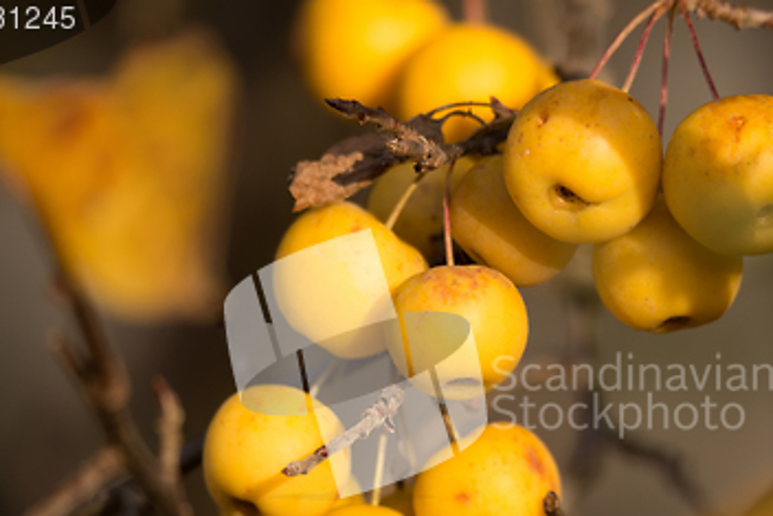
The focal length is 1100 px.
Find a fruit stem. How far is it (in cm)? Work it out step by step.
Position in the image: (446, 216)
Edge pixels: (449, 264), (451, 161)
Apparent span = √((451 − 449)² + (264 − 161)²) = 103 px
Real span ≈ 1.7 cm
Distance = focal length × real span ÷ apparent span = 1100 × 1.7 ÷ 103 = 18.2 cm
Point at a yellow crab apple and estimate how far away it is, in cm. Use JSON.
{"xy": [747, 174], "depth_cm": 15.5}
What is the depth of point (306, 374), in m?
0.196
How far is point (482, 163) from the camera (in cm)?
18.5
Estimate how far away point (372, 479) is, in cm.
19.8
